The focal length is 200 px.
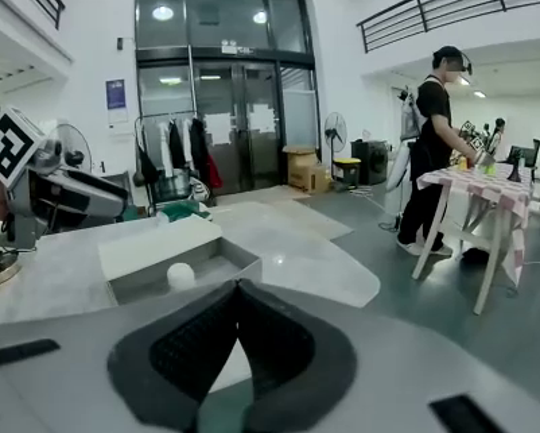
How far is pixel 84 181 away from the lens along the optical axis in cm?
21.5

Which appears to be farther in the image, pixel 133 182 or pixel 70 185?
pixel 133 182

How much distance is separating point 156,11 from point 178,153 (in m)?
2.617

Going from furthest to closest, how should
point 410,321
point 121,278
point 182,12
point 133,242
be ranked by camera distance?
point 182,12
point 410,321
point 133,242
point 121,278

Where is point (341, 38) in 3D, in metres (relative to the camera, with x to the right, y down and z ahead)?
(1.646, -3.634, 3.244)

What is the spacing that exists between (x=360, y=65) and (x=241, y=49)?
2.701m

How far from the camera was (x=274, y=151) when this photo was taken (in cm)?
370.5

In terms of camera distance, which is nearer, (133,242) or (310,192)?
(133,242)

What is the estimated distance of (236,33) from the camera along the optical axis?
270.6 centimetres

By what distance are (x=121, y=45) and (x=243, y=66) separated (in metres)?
2.028

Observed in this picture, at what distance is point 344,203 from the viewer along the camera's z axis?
114.68 inches

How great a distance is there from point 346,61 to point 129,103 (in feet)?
13.923

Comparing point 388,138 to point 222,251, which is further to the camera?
point 388,138

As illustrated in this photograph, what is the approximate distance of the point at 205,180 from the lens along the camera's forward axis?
9.529 feet

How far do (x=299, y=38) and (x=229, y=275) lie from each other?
4.748 meters

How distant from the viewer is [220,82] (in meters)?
2.876

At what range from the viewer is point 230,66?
2.849 meters

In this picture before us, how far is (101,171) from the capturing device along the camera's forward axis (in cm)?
230.6

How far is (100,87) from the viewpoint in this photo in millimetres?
1926

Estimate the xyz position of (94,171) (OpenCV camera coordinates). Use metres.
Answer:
(-2.547, -0.569, 2.280)

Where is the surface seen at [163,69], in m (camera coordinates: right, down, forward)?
(-1.672, -2.322, 2.439)

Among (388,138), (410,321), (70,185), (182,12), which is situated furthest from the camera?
(388,138)

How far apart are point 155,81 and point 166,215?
3.203 meters
